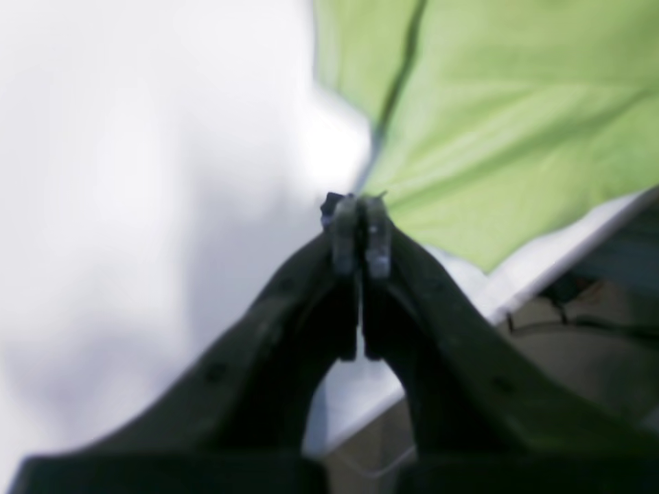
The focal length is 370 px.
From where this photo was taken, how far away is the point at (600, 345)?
About 103.3 centimeters.

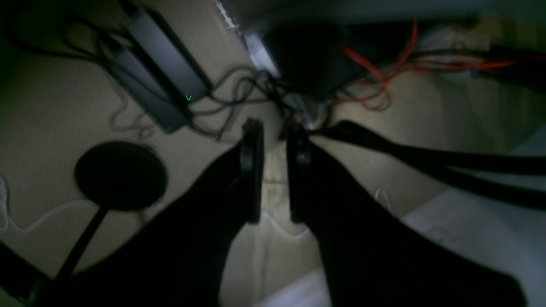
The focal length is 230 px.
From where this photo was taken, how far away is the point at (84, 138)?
About 38.1 centimeters.

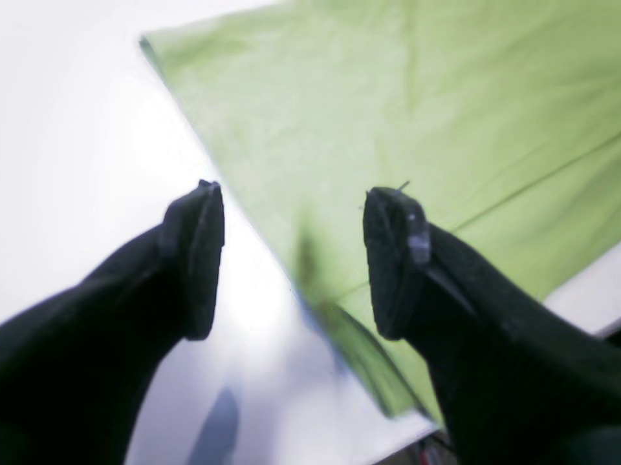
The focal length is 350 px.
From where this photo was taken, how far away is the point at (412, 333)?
About 8.4 centimeters.

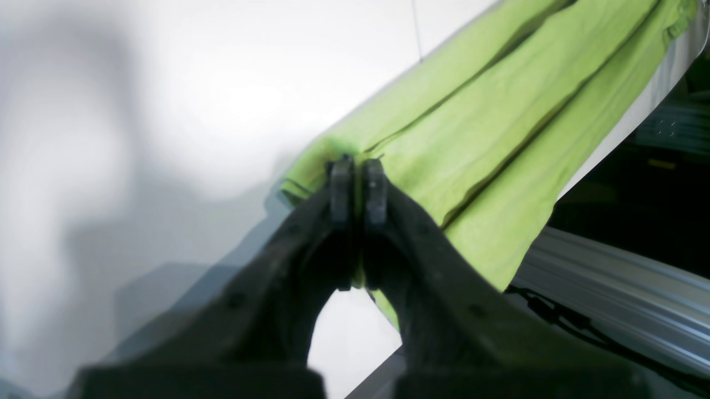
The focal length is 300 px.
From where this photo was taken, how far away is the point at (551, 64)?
About 18.2 centimeters.

